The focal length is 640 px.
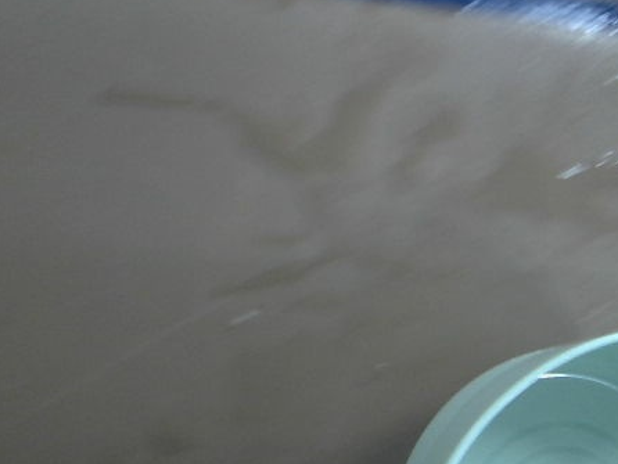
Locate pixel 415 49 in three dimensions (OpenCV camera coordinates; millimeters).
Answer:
(31, -54, 188)

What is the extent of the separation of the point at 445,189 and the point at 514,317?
0.045 metres

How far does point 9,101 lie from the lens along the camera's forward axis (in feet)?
0.569

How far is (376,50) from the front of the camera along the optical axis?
0.186m

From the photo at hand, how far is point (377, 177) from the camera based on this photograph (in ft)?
0.608

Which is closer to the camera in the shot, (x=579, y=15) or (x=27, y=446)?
(x=27, y=446)

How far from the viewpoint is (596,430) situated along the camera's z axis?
0.628 feet

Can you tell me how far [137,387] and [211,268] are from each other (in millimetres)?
38

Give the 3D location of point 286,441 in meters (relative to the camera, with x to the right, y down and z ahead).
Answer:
(-0.006, 0.060, 0.185)

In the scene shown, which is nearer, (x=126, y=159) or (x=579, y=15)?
(x=126, y=159)

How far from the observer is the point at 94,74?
0.176 metres

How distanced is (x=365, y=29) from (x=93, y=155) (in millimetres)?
83

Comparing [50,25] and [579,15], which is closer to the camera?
[50,25]

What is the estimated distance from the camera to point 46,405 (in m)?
0.177

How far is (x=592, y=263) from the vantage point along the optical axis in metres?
0.197

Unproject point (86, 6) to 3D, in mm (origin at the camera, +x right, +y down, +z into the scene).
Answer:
(-60, -61, 178)

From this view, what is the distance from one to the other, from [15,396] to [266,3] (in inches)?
5.00

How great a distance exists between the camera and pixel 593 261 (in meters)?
0.197

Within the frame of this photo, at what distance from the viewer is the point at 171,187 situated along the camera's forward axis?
7.01 inches

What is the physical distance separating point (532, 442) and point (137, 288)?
12.4 cm

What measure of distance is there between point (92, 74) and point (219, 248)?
58mm
